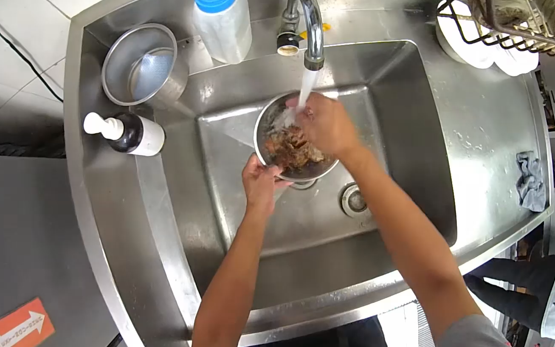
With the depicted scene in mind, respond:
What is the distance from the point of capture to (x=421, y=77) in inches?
20.72

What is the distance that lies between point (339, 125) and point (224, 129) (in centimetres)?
53.3

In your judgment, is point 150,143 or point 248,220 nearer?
point 150,143

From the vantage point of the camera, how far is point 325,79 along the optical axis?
2.639 feet

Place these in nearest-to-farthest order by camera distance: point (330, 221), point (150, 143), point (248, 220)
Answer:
point (150, 143) → point (248, 220) → point (330, 221)

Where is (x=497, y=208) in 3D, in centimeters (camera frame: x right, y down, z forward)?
(58.6, 9.6, 51.1)

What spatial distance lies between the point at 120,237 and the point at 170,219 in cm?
12.3

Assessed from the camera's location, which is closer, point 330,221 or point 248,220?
point 248,220

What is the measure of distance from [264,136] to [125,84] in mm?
329

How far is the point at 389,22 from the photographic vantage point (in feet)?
1.599

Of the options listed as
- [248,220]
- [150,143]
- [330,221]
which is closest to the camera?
[150,143]

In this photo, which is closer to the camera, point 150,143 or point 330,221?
point 150,143

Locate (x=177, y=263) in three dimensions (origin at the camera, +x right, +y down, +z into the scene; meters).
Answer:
(-0.209, 0.184, 0.490)

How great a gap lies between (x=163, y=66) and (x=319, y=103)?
1.004ft

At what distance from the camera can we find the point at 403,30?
496 mm

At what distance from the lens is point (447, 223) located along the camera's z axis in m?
0.541

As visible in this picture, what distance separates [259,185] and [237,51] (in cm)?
25.6

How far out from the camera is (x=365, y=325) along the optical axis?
0.542 m

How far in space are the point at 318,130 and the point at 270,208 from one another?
18.9cm

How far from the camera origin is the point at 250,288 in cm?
42.1

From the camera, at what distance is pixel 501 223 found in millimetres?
510

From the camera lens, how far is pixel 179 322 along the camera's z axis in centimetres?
46.4

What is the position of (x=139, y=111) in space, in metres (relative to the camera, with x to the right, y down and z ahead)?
(-0.285, -0.127, 0.473)
